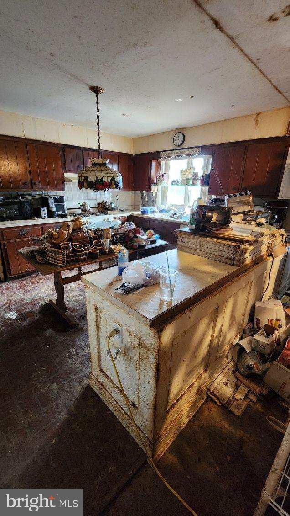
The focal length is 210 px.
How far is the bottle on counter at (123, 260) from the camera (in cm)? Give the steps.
Edge pixels: (121, 247), (121, 275)
Actual size ≈ 20.5 cm
Size in the image = 275 - 247 = 28 px
Depth = focal length × actual size / size in the image = 210 × 20.5 / 28 = 153.8 cm
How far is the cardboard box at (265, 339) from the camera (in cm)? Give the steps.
Edge pixels: (271, 326), (258, 352)
Actual size ≈ 26.9 cm
Size in the image = √((271 - 258)² + (352 - 326)²) = 29 px
Depth = focal length × actual size / size in the image = 210 × 26.9 / 29 = 194.8 cm
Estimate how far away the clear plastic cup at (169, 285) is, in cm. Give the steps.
Edge pixels: (167, 268), (167, 303)
Actual size ≈ 20.0 cm
Size in the image = 303 - 268 = 35 px
Depth = focal length × actual size / size in the image = 210 × 20.0 / 35 = 120.0 cm
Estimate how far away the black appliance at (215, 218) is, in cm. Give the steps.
Edge pixels: (194, 218), (231, 218)
Actual size ≈ 34.4 cm
Size in the image = 231 - 194 = 37 px
Depth = focal length × actual size / size in the image = 210 × 34.4 / 37 = 195.2 cm
